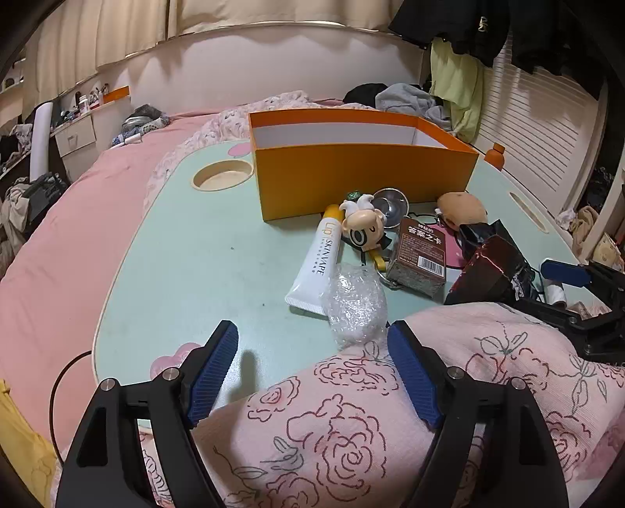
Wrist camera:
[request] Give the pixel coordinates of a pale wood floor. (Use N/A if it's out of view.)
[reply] N/A
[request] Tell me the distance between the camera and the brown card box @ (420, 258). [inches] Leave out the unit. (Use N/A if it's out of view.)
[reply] 6.0
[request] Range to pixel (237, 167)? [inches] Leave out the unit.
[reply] 11.4
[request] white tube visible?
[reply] yes
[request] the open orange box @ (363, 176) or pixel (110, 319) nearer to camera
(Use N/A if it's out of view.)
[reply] pixel (110, 319)
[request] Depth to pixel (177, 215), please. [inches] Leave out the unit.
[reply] 8.3
